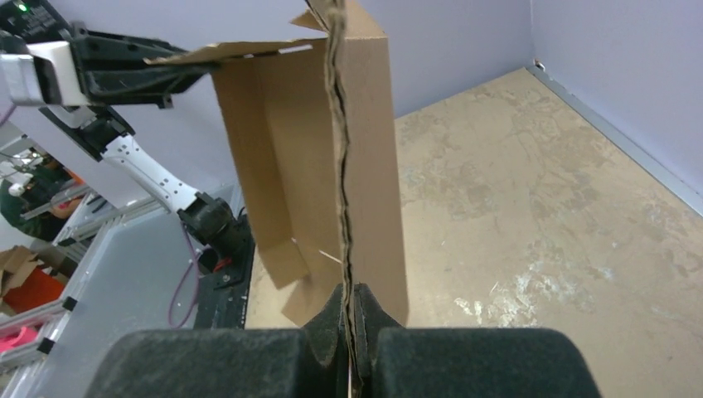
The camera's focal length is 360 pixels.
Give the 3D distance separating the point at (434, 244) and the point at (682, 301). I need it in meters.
Best guess: 0.315 meters.

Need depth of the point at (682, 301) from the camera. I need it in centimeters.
About 41.0 centimeters.

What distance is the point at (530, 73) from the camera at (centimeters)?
Looks like 82.1 centimeters.

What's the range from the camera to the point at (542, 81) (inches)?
I'd estimate 30.9 inches.

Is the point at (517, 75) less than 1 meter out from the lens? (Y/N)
Y

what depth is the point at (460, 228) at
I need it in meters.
The point at (460, 228) sits about 0.602 meters away.

